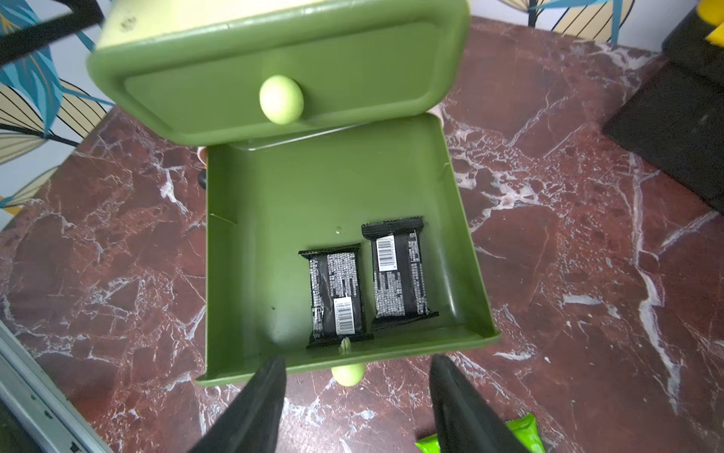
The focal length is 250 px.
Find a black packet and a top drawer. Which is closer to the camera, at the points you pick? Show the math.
Black packet: at (401, 298), depth ≈ 19.9 cm
Top drawer: at (368, 55), depth ≈ 13.3 cm
Depths: 13.3 < 19.9
Closer to the camera: top drawer
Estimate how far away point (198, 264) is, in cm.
33.2
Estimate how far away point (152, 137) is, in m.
0.421
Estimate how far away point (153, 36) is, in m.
0.121
